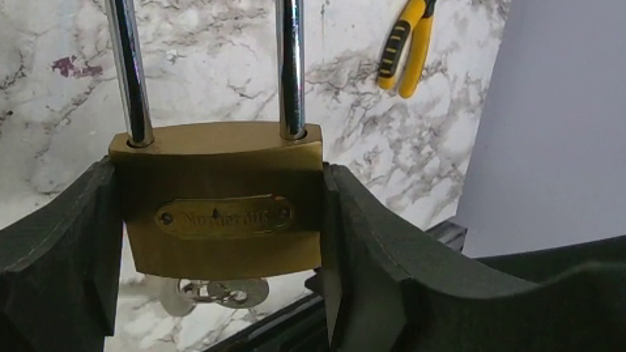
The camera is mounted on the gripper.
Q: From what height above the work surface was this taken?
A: 21.6cm
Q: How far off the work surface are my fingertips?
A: 11.9cm
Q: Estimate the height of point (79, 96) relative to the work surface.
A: 0.0cm
